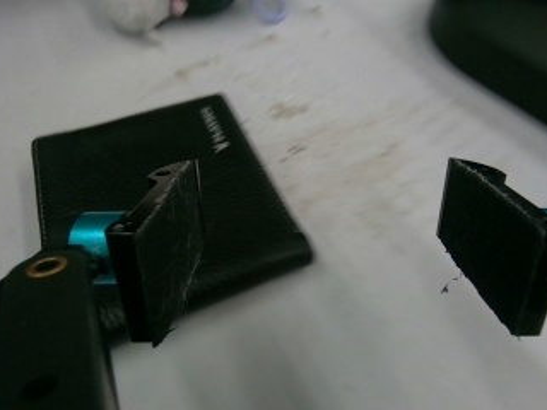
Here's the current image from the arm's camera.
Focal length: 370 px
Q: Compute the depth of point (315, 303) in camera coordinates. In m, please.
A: 0.148 meters or so.
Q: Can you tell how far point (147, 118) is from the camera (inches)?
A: Maybe 7.9 inches.
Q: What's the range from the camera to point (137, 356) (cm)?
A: 13.9 centimeters.
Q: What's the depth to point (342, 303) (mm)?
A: About 148 millimeters from the camera.
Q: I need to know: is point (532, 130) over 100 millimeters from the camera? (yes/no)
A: Yes
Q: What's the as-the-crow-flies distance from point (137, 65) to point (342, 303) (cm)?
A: roughly 19.7 centimeters
